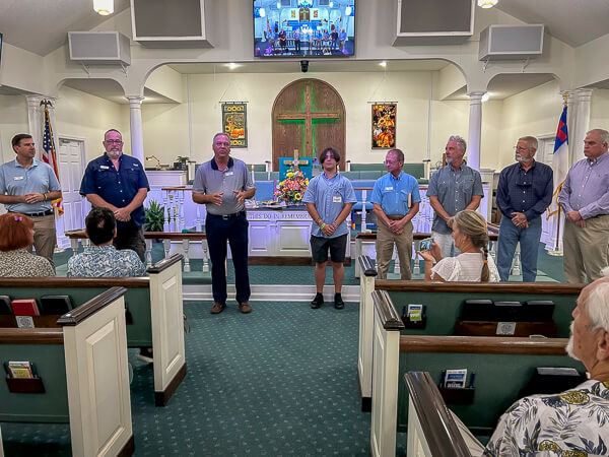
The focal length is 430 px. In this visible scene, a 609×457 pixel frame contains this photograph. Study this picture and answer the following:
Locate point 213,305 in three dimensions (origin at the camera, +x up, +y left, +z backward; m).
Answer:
(-0.75, 0.88, -4.21)

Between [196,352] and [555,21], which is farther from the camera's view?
[555,21]

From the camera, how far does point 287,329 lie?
3592mm

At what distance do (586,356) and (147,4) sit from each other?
6.45 m

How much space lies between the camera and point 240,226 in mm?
3855

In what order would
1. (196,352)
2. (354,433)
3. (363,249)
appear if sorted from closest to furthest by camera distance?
(354,433) → (196,352) → (363,249)

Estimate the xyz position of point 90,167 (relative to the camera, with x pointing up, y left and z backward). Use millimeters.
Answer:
(516, 1794, -3633)

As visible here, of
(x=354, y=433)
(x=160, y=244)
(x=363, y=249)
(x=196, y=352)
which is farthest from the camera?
(x=160, y=244)

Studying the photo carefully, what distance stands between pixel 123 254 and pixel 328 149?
6.51ft

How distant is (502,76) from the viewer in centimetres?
689

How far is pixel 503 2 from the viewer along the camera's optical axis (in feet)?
19.3

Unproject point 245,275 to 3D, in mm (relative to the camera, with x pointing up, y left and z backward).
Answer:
(-433, 545, -3975)

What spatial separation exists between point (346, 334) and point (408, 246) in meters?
1.03

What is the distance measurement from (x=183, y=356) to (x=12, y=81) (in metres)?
5.17

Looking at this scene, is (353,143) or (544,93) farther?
(353,143)

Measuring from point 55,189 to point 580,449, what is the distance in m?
4.36

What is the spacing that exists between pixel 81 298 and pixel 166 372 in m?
0.64

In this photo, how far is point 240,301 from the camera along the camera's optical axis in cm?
403

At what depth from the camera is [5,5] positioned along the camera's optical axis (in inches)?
196

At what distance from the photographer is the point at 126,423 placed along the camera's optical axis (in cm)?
203

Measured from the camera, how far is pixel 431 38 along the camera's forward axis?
582cm

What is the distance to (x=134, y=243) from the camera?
12.5 ft

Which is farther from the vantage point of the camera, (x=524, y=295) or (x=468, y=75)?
(x=468, y=75)
